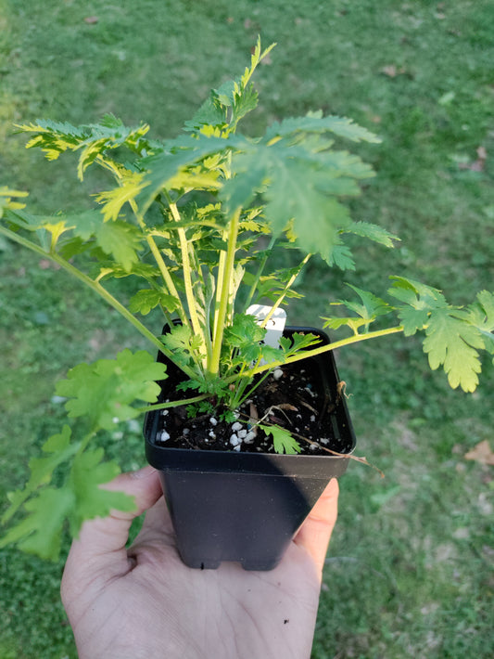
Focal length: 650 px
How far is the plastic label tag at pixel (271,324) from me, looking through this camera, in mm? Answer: roughly 302 mm
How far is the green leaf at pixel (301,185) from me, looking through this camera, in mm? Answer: roughly 192 mm
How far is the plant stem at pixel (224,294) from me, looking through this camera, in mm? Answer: roughly 245 mm
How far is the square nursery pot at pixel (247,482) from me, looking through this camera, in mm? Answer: roughly 278 mm
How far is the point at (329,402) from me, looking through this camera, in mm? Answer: roughly 301 mm
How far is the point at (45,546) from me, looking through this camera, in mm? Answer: roughly 205 mm
